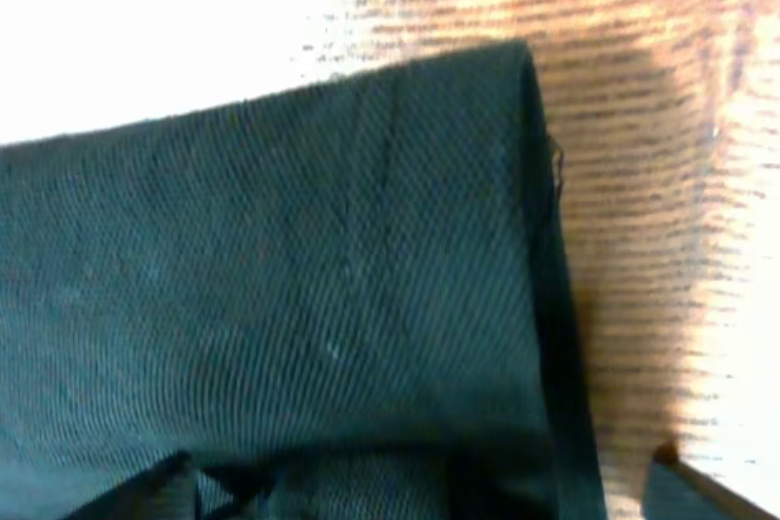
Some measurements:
the cloth near (x=240, y=273) left/right of gripper = Left
the cloth near (x=240, y=273) camera depth = 7 centimeters
required vertical gripper shift to the cloth near (x=240, y=273), wrist frame = 4 centimeters up
